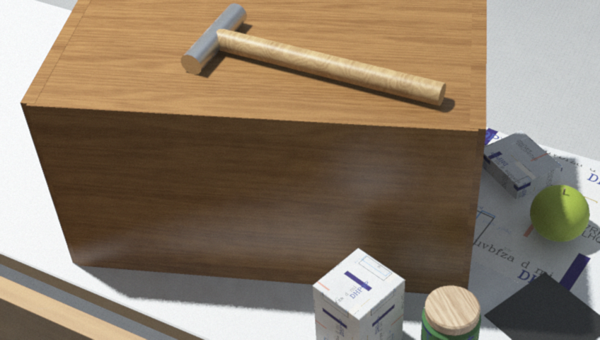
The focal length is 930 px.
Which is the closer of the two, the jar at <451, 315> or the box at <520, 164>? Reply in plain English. Pretty sure it's the jar.
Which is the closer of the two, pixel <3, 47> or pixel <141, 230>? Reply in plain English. Pretty sure it's pixel <141, 230>.
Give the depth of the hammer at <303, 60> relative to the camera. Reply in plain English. Somewhere near 40.6 in.
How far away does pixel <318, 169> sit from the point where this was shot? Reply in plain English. Depth: 40.7 in.
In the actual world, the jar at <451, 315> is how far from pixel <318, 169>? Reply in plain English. Approximately 8.5 in.
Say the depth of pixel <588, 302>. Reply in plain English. The camera is 44.6 in from pixel <588, 302>.
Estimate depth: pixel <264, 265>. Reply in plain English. It's 45.8 in away.
